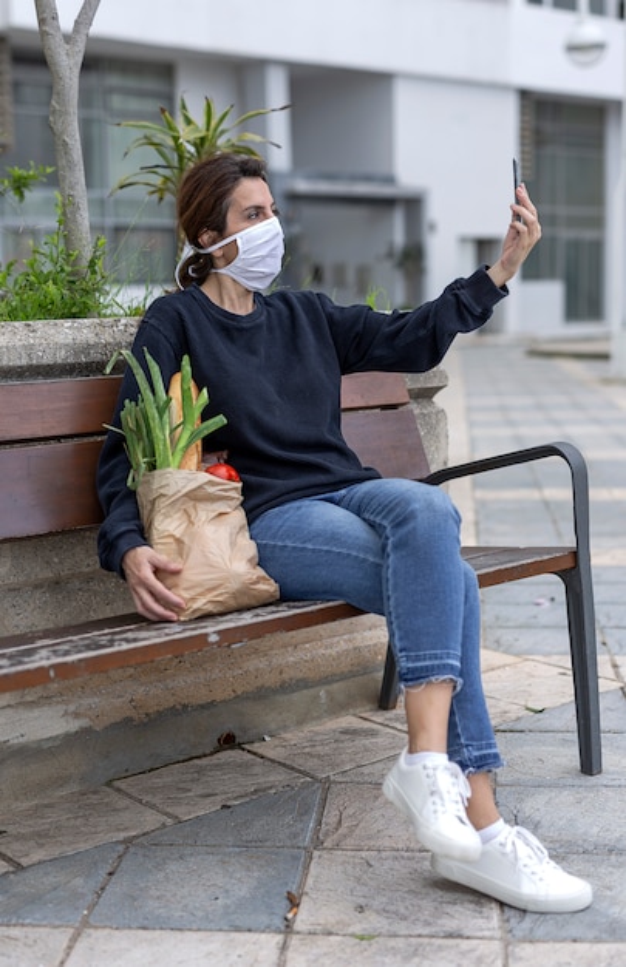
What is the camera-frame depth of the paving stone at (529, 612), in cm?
525.0
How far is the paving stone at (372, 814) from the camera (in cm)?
319.3
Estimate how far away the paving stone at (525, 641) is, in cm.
486.7
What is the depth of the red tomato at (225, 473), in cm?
318.6
